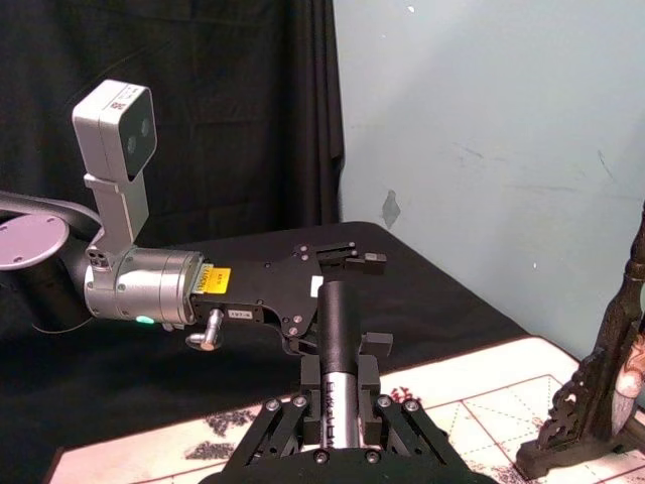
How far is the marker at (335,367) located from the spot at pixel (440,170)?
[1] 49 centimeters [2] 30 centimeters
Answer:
[1]
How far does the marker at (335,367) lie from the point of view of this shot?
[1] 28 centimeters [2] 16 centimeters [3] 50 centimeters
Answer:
[2]
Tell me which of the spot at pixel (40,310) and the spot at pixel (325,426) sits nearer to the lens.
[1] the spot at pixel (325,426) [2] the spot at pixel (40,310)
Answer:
[1]
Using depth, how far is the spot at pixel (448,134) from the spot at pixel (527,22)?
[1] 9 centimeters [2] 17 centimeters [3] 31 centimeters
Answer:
[2]
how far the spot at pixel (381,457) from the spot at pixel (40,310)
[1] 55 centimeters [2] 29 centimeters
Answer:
[2]
